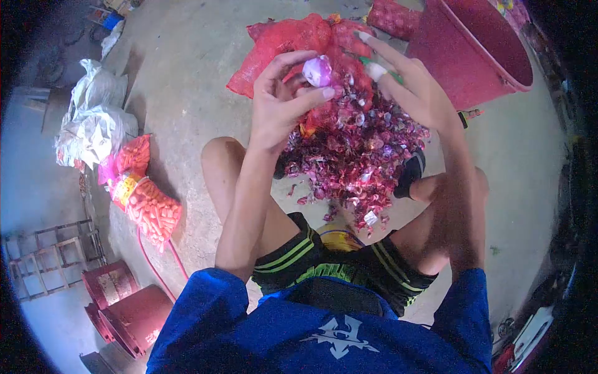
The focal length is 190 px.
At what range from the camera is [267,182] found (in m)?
0.288

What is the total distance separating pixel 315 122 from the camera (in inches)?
26.37

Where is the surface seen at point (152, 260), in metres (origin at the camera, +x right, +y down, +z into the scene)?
(-1.064, 0.560, 1.110)

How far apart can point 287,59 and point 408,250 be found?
403 mm

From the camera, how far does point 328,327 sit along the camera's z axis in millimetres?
242

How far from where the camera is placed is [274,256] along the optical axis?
0.379 meters

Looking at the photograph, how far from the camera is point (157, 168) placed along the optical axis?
4.112 ft

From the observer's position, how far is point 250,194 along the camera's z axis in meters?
0.277

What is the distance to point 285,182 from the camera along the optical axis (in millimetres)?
830

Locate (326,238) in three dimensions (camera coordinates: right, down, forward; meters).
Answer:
(0.116, 0.168, 0.619)

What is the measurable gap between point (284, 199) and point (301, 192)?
81 mm

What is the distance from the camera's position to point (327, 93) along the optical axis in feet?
0.675

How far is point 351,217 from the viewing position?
78.8 centimetres

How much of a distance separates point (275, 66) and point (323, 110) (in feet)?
1.509

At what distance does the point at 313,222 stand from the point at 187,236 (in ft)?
2.400

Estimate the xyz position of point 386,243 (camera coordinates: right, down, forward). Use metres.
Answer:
(0.225, 0.134, 0.405)
